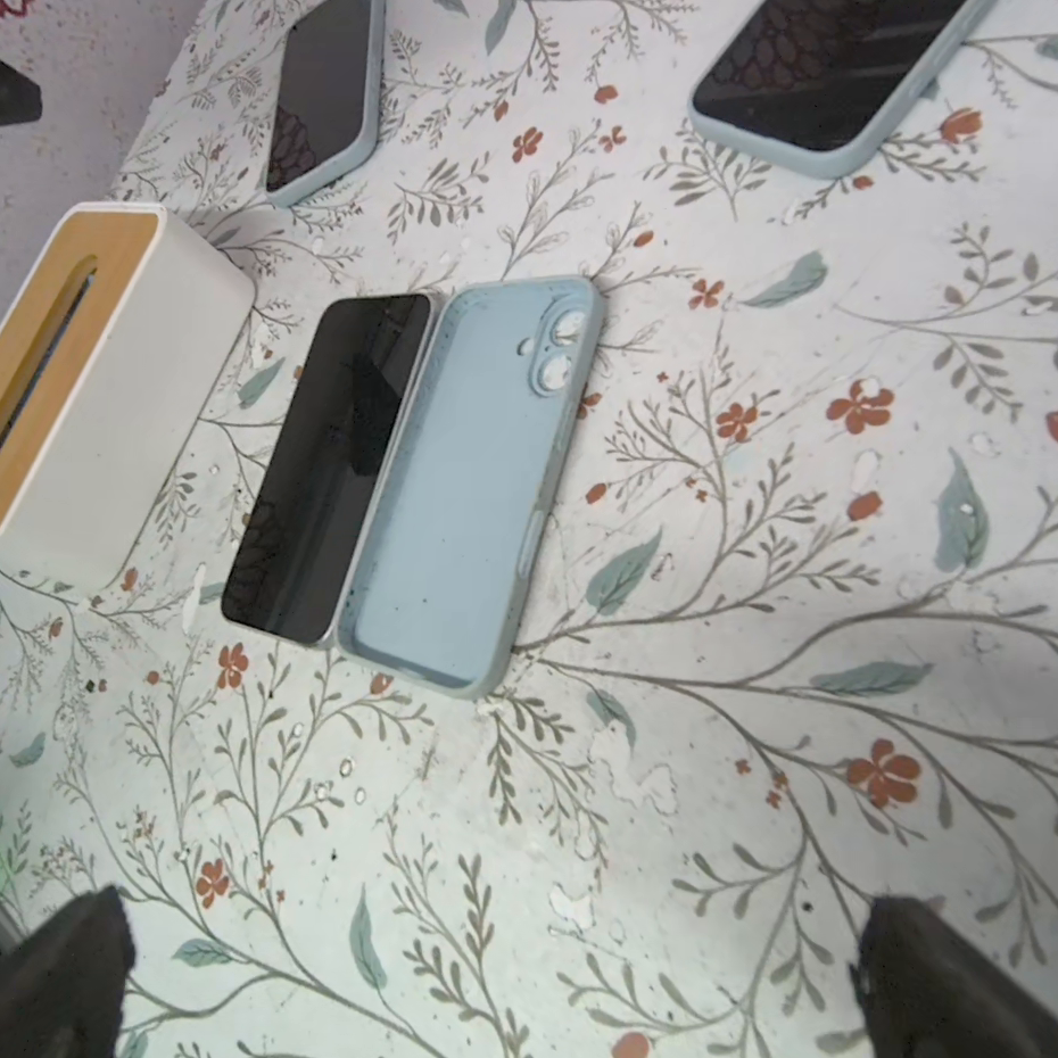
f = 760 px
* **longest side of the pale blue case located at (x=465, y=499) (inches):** 6
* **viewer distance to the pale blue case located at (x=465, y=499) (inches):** 11
